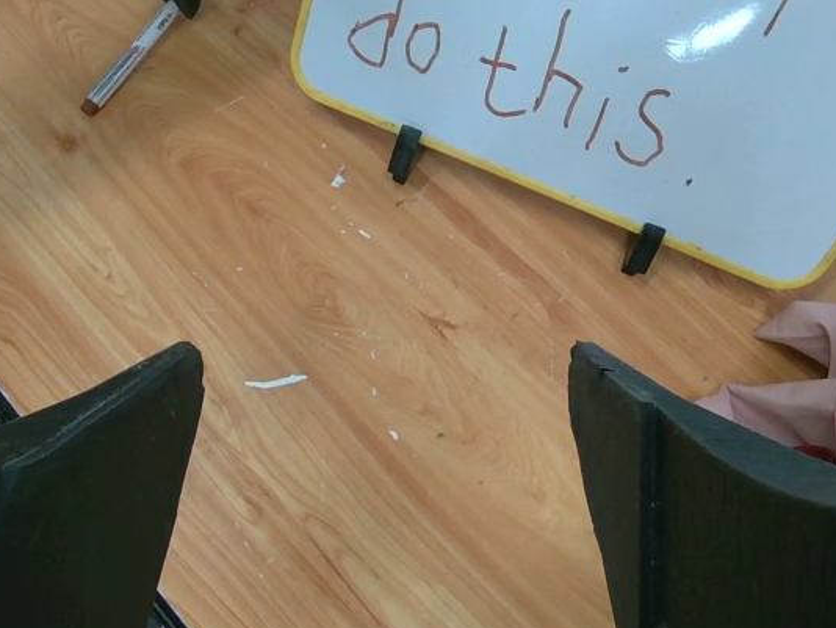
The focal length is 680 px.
In a straight line, how far is the whiteboard @ <692, 58> from the fingertips (mm)? Leave out the unit.
=> 299
